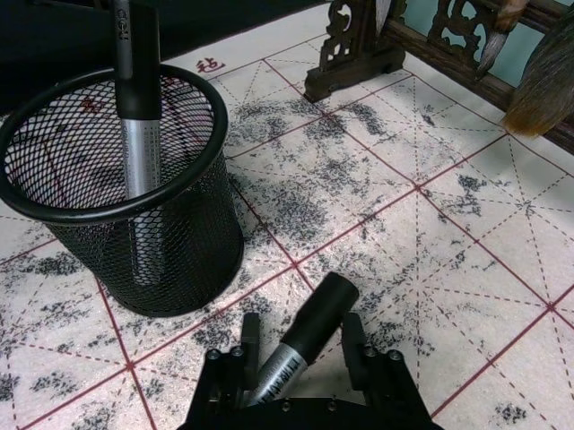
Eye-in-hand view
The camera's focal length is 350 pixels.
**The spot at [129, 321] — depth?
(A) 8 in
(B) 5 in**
A

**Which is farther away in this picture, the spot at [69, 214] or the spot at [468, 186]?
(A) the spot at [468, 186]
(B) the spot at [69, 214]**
A

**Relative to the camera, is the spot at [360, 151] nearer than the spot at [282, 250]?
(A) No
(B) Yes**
A

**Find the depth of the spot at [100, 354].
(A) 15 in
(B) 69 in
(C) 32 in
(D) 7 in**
D

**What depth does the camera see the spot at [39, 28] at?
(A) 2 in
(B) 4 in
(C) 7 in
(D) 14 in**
D

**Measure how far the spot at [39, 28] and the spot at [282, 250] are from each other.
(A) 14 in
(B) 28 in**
A

